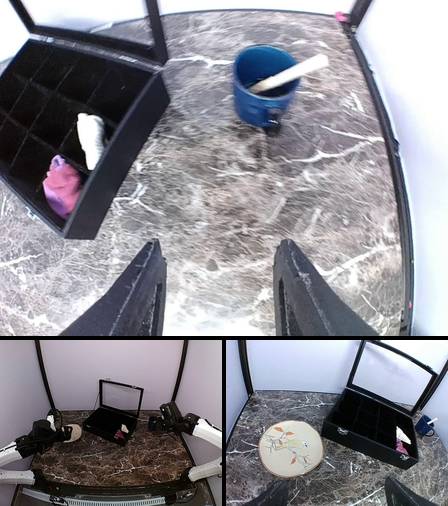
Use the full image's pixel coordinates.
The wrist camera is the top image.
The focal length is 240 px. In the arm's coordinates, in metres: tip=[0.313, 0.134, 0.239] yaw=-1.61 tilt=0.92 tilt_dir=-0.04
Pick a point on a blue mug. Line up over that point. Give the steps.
Blue mug: pixel (250, 105)
Where the gripper would land: (219, 246)
Offset right in the picture ≈ 0.037 m
Offset up in the picture ≈ 0.167 m
Picture right, in the arm's axes = (cos(yaw), sin(yaw)) = (cos(-1.61), sin(-1.61)) = (-0.039, -0.999)
Picture up, in the arm's axes = (-sin(yaw), cos(yaw)) = (0.999, -0.039)
Move = offset right × picture right + offset up × picture up = 0.037 × (-0.039, -0.999) + 0.167 × (0.999, -0.039) = (0.165, -0.043) m
New position = tip + move = (0.313, 0.134) + (0.165, -0.043) = (0.478, 0.091) m
Distance to move = √(0.165² + (-0.043)²) = 0.171 m
Lined up to begin with (within 0.02 m)? 0.171 ≥ 0.02, so no
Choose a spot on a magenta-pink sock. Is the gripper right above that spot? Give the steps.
Magenta-pink sock: pixel (61, 186)
Where the gripper would land: (219, 246)
Offset right in the picture ≈ -0.212 m
Offset up in the picture ≈ 0.066 m
Picture right, in the arm's axes = (cos(yaw), sin(yaw)) = (cos(-1.61), sin(-1.61)) = (-0.039, -0.999)
Picture up, in the arm's axes = (-sin(yaw), cos(yaw)) = (0.999, -0.039)
Move = offset right × picture right + offset up × picture up = -0.212 × (-0.039, -0.999) + 0.066 × (0.999, -0.039) = (0.074, 0.209) m
New position = tip + move = (0.313, 0.134) + (0.074, 0.209) = (0.387, 0.343) m
Distance to move = √(0.074² + 0.209²) = 0.222 m
Lined up (within 0.02 m)? 0.222 ≥ 0.02, so no
